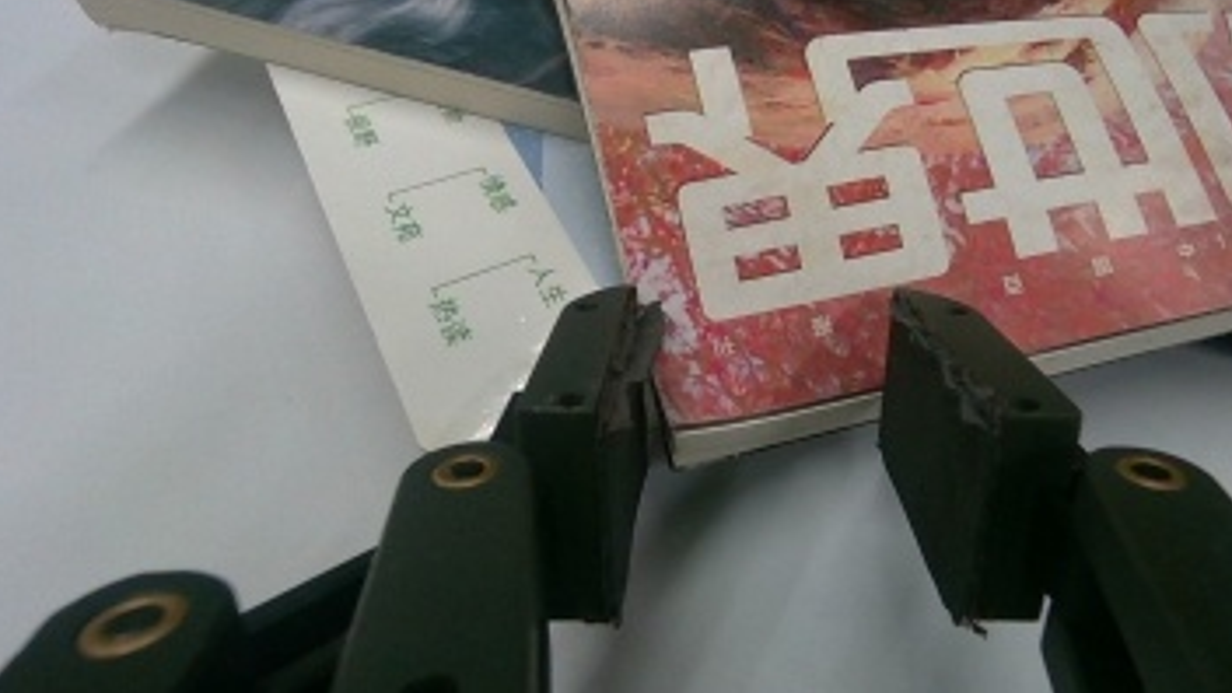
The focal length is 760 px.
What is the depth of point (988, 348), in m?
0.081
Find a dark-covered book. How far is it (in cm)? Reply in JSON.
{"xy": [327, 15], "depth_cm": 13.3}
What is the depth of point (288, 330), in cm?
12.7
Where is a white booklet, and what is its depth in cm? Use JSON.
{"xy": [421, 243], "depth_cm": 11.7}
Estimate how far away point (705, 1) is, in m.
0.114
